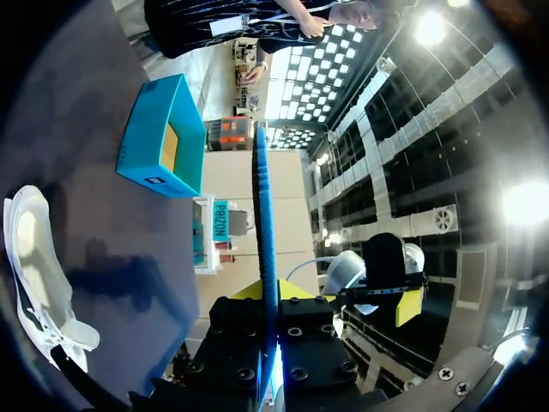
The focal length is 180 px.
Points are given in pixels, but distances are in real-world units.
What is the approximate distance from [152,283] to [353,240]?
306.40 inches

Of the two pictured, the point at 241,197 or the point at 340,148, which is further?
the point at 340,148

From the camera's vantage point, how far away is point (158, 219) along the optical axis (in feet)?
1.83

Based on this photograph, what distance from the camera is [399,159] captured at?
5.17 meters

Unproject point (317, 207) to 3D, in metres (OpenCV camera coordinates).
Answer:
(2.250, -0.153, 8.925)

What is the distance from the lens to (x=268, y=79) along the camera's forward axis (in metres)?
6.73

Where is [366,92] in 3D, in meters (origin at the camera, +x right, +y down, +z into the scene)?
(3.973, -5.003, 5.724)

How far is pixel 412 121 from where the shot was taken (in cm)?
416.7

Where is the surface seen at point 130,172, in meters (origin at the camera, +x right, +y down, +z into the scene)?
(-0.344, -0.092, 0.332)

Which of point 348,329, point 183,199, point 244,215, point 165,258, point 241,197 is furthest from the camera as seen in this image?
point 348,329

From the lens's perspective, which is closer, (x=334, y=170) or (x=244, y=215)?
(x=244, y=215)

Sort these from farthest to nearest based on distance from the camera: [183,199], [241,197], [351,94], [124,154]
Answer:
[351,94] → [241,197] → [183,199] → [124,154]

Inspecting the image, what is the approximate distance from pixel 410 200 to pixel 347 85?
6168 millimetres

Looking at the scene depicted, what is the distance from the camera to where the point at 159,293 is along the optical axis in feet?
1.64

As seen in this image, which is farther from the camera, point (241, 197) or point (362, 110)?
point (362, 110)

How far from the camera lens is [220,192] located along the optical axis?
253.8 centimetres

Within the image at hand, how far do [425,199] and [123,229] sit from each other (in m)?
6.46

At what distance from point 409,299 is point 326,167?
9.85m

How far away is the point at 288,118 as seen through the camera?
350.84 inches

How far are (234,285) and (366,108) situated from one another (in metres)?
7.93

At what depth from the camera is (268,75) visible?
6.52 meters

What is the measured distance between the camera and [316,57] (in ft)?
17.62

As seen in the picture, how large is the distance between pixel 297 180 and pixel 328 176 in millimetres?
7072
